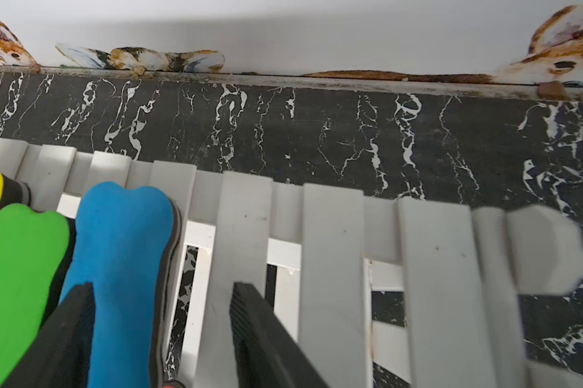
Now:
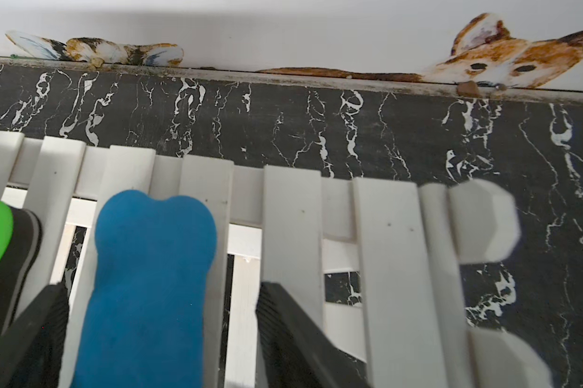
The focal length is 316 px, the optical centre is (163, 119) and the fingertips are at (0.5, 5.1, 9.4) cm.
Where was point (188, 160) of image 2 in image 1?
[228, 177]
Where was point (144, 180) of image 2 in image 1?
[186, 194]
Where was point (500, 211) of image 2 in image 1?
[562, 243]
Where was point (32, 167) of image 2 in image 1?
[84, 180]
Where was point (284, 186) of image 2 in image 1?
[324, 205]
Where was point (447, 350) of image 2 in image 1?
[501, 382]
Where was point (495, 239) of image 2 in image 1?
[557, 271]
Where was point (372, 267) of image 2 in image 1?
[417, 291]
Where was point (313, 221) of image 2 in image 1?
[355, 241]
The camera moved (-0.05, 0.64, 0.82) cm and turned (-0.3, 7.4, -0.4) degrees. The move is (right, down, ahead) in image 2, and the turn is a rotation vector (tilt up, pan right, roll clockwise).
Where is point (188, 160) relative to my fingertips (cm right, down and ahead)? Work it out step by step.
Match in image 1: (228, 177)
Lens distortion: small, but non-square pixels can throw off triangulation
Depth ≈ 12.6 cm
Right of the camera = (x − centre x) × depth ÷ focal length = (188 − 163) × 12.6 ÷ 316 = 1.0 cm
Down from the camera = (y − centre y) × depth ÷ focal length = (160 − 119) × 12.6 ÷ 316 = 1.6 cm
Offset = (right, down, depth) − fingertips = (1.0, 1.6, 12.6) − (0.5, 5.1, 9.4) = (0.5, -3.5, 3.2) cm
Is that point where the fingertips would close? no
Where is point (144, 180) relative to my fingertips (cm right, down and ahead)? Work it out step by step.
Match in image 1: (186, 194)
Lens distortion: small
With the camera's turn undone = (186, 194) rotated by (0.3, -7.4, 0.4) degrees = (145, 192)
Shift in y = 192 − 180 = 12 px
Pixels from centre = 192 − 119 = 73 px
Depth = (focal length × move down − pixels from centre × move ahead) ÷ shift = (316 × 0.64 − 73 × 0.82) ÷ 12 = (202.24 − 59.86) ÷ 12 = 142.38 ÷ 12 = 11.9 cm
Right of the camera ≈ -0.7 cm
Down from the camera ≈ 2.1 cm
Offset = (right, down, depth) − fingertips = (-0.7, 2.1, 11.9) − (0.5, 5.1, 9.4) = (-1.2, -3.0, 2.5) cm
Is that point where the fingertips would close? no
